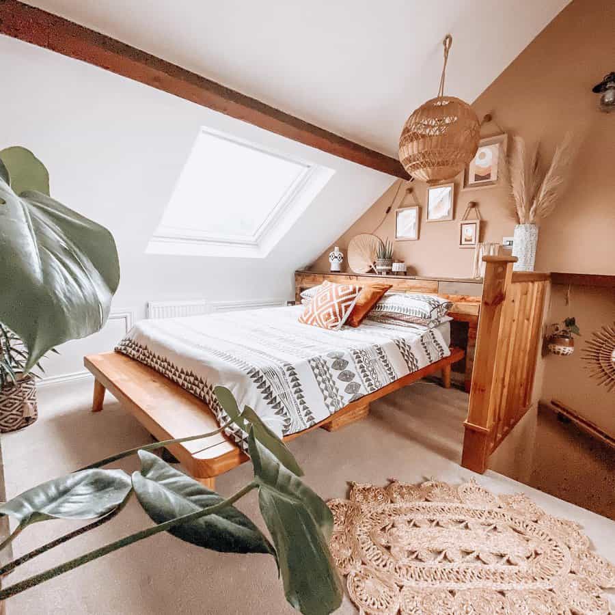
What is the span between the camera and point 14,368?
159 centimetres

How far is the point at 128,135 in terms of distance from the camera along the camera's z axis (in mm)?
2174

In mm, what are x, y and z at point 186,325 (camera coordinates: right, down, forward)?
(-841, 126, 2377)

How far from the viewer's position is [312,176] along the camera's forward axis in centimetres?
332

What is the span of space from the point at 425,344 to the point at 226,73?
216 cm

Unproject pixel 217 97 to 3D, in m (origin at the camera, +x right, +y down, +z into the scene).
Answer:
(-0.54, -1.26, 2.06)

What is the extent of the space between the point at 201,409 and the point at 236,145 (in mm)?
2207

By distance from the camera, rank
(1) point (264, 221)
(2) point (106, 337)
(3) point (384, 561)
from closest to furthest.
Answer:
(3) point (384, 561), (2) point (106, 337), (1) point (264, 221)

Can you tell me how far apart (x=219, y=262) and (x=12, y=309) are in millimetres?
3433

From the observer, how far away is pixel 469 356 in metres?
2.85

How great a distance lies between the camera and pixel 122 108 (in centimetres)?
202

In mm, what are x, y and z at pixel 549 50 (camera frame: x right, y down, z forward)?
(1890, -2007, 2682)

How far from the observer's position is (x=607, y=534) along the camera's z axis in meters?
1.38

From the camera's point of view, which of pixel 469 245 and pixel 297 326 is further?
pixel 469 245

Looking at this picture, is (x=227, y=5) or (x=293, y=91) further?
(x=293, y=91)

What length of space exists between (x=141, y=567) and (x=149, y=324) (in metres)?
1.49

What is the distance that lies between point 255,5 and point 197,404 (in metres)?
2.05

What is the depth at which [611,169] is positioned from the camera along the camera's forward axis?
242 centimetres

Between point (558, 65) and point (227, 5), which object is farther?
point (558, 65)

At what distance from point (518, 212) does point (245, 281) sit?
271 centimetres

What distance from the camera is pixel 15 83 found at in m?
1.71

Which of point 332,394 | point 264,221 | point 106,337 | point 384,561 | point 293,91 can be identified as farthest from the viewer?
point 264,221

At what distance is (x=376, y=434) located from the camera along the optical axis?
2137mm
